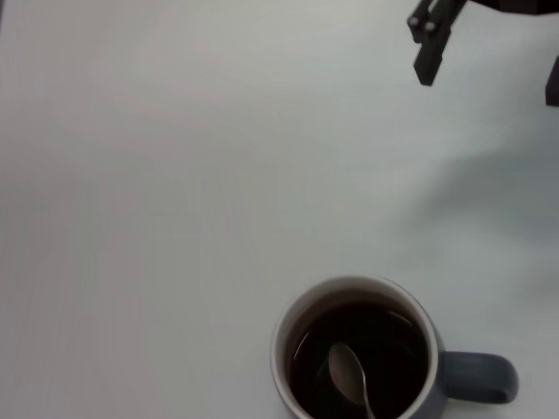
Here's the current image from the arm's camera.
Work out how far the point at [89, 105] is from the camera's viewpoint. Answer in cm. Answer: It's roughly 50.8 centimeters from the lens.
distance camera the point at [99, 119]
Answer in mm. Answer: Roughly 500 millimeters from the viewpoint.
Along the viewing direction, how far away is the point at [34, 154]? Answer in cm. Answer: Its depth is about 49.9 centimeters.
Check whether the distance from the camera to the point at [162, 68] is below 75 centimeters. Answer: yes
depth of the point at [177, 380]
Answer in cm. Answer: The depth is 38.6 centimeters.
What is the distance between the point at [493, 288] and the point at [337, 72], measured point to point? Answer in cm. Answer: The distance is about 20.4 centimeters.
